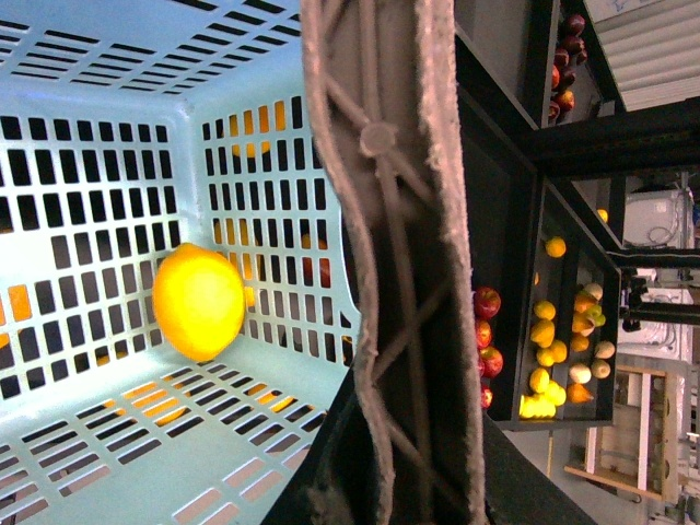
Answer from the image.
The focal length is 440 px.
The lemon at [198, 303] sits 30.1 cm from the camera.
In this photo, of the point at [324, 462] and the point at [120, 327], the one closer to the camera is the point at [324, 462].
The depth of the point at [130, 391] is 30.8 cm.
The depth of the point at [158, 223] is 32.3 cm.
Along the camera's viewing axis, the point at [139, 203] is 31.3 cm out.
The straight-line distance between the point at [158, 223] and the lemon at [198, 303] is 7.2 cm.
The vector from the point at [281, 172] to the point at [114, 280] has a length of 14.1 cm.
